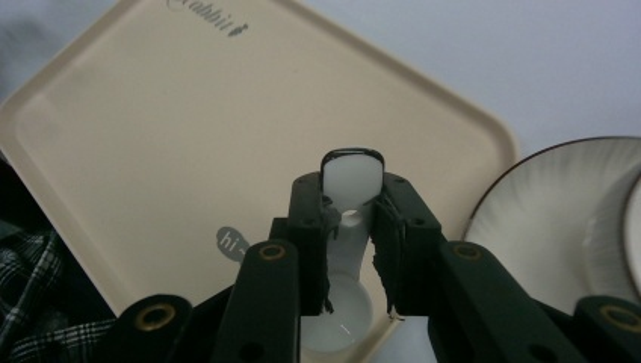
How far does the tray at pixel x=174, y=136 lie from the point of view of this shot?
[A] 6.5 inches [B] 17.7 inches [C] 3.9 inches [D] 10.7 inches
D

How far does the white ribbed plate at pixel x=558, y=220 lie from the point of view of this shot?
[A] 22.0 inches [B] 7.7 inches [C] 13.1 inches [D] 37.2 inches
B

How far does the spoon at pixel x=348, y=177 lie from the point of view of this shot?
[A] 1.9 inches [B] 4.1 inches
B

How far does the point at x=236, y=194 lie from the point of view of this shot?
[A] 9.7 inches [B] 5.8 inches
A

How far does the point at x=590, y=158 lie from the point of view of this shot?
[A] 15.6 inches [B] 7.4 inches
B

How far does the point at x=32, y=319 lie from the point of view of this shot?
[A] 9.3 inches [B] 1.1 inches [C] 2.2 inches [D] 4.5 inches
A

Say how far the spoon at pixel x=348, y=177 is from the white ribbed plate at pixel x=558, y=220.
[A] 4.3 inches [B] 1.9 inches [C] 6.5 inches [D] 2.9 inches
C

